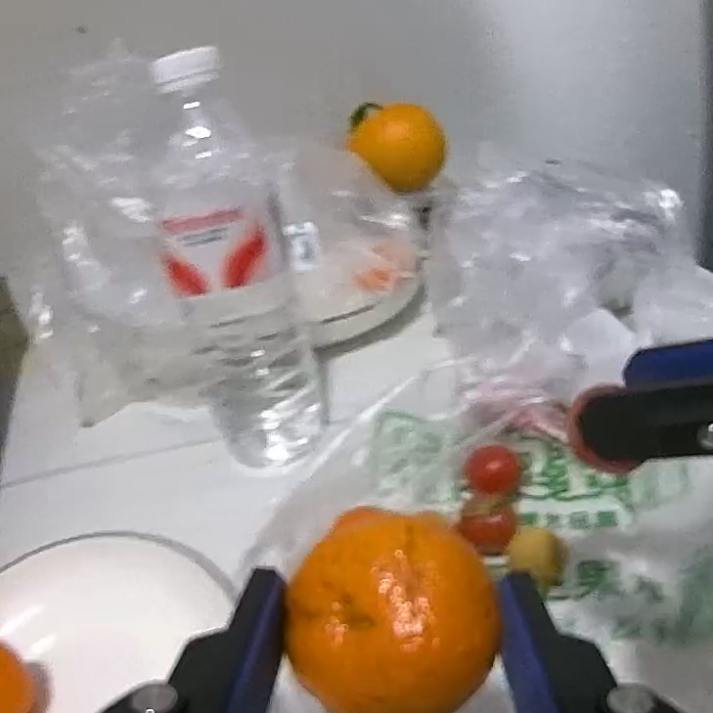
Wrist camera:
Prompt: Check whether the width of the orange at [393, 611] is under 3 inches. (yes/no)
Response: yes

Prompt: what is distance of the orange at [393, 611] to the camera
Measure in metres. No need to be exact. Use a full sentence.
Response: From where the picture was taken, the orange at [393, 611] is about 0.10 metres away.

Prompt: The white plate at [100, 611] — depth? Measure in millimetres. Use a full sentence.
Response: The white plate at [100, 611] appears at a camera distance of 250 millimetres.

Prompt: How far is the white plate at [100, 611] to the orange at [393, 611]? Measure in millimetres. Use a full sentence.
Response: The direct distance between the white plate at [100, 611] and the orange at [393, 611] works out to 207 millimetres.

